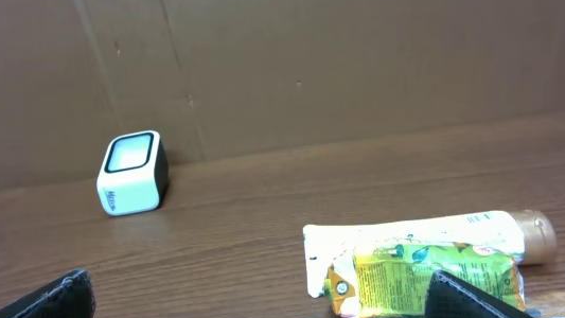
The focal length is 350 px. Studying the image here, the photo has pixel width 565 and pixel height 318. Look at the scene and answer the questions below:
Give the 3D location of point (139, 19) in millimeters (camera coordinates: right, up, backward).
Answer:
(-232, 226, -542)

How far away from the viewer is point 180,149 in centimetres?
63.9

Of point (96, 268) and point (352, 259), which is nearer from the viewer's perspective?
point (352, 259)

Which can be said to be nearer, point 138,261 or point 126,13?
point 138,261

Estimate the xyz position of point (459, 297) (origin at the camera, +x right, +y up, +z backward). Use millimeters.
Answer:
(41, -32, -82)

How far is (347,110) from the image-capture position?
603 millimetres

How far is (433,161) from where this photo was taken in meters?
0.512

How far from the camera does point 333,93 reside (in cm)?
59.1

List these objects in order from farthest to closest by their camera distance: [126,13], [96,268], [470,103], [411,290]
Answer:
[470,103] > [126,13] > [96,268] > [411,290]

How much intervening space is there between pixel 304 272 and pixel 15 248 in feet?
1.398

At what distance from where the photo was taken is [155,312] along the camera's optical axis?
32.8 cm

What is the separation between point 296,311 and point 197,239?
0.560 ft

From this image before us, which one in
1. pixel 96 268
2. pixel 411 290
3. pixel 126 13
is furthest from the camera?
pixel 126 13

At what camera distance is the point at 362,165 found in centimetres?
53.4

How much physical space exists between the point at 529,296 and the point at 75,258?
1.603ft

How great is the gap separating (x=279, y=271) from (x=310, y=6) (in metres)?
0.395

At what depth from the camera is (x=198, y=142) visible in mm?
632

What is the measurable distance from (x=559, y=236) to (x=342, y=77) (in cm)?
35.4

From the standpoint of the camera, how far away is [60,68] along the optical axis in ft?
1.885

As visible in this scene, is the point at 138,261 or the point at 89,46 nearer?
the point at 138,261

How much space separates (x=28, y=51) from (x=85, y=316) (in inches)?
25.77

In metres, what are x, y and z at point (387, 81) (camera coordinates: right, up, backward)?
(0.172, 0.128, -0.581)

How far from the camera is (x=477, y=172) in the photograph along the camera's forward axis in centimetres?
47.1
